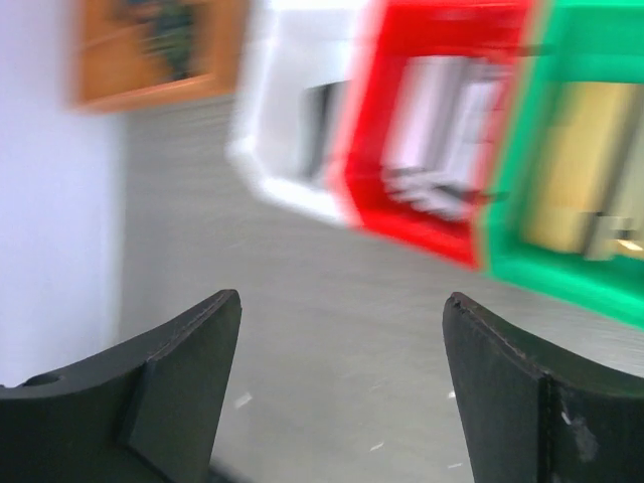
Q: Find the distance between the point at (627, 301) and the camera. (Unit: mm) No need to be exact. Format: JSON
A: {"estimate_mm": 248}
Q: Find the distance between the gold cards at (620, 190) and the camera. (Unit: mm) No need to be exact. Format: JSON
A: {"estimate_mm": 274}
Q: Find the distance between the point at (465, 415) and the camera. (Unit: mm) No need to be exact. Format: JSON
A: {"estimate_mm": 120}
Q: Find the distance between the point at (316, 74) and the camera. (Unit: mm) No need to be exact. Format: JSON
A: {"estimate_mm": 432}
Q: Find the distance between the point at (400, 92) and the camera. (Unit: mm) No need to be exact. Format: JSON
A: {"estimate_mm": 351}
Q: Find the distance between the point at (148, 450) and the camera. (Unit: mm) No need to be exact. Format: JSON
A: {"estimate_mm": 84}
